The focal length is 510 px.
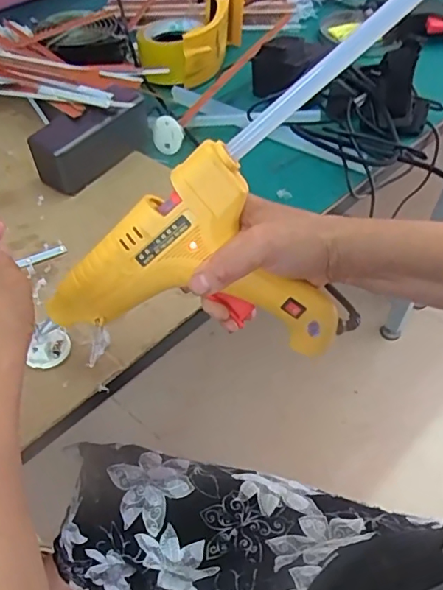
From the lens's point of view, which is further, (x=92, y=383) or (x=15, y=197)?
(x=15, y=197)

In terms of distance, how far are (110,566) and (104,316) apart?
35.7 centimetres

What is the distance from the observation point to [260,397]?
128.2 centimetres

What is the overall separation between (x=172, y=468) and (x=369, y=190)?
37.1cm

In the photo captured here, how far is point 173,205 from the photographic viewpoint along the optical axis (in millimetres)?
339

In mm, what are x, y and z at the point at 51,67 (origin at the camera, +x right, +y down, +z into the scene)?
(-209, -263, 661)

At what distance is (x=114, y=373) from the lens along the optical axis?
0.396 m

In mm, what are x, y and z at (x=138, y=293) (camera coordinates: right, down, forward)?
(-60, 3, 359)

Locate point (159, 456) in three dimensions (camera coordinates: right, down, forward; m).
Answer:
(-0.070, 0.179, 0.534)

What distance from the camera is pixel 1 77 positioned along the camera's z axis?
64.7 cm

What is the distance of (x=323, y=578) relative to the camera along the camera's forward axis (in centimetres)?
33.6

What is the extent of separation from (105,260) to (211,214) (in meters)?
0.077

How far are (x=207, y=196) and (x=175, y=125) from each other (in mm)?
325

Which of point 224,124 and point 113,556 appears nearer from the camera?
point 113,556

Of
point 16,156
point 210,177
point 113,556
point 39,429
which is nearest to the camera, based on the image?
point 210,177

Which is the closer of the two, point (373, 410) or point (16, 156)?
point (16, 156)

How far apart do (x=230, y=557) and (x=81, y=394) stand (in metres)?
0.213

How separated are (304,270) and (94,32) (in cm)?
57.2

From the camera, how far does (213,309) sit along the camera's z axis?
0.363 m

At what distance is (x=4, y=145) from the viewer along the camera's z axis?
619 millimetres

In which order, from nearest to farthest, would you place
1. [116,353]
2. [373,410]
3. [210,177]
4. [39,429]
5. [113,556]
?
[210,177] < [39,429] < [116,353] < [113,556] < [373,410]

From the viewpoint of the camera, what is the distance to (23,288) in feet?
0.947

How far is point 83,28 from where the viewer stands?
745 millimetres
